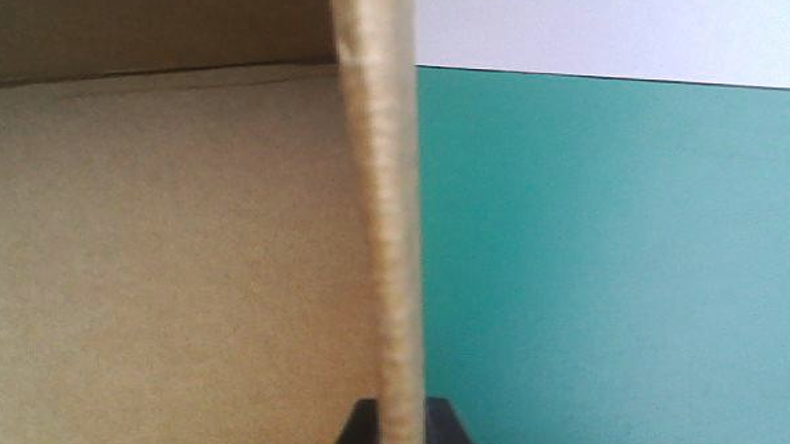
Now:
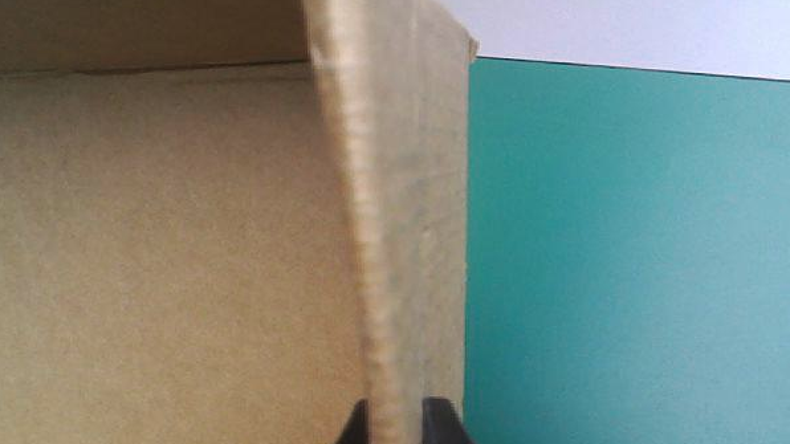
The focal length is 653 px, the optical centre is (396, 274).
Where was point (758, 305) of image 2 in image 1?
[661, 311]
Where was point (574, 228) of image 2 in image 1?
[483, 237]
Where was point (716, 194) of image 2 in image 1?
[620, 198]
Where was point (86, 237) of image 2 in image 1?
out of view
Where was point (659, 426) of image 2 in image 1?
[567, 439]
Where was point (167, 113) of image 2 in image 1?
out of view
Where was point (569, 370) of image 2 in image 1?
[478, 385]
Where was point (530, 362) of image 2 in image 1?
[440, 378]
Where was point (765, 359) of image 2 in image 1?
[668, 366]
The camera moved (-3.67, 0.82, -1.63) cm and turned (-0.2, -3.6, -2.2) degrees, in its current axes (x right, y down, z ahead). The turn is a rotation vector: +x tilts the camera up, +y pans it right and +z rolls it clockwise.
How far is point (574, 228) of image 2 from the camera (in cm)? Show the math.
Match in image 1: (483, 237)
Lens distortion: small
Corrected for the turn = (483, 237) rotated by (0.2, 3.6, 2.2) degrees = (527, 239)
Disparity in x = 527 - 574 = -47 px
Pixels from centre = 527 - 396 = 131 px
Depth = (focal length * move right - pixels from centre * move ahead) / disparity = (653 * (-3.67) - 131 * (-1.63)) / (-47) = (-2396.51 - (-213.53)) / (-47) = -2182.98 / (-47) = 46.4 cm
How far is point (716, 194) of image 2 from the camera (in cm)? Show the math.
Match in image 1: (620, 198)
Lens distortion: small
Corrected for the turn = (620, 198) rotated by (0.2, 3.6, 2.2) degrees = (670, 203)
Disparity in x = 670 - 716 = -46 px
Pixels from centre = 670 - 396 = 274 px
Depth = (focal length * move right - pixels from centre * move ahead) / disparity = (653 * (-3.67) - 274 * (-1.63)) / (-46) = (-2396.51 - (-446.62)) / (-46) = -1949.89 / (-46) = 42.4 cm
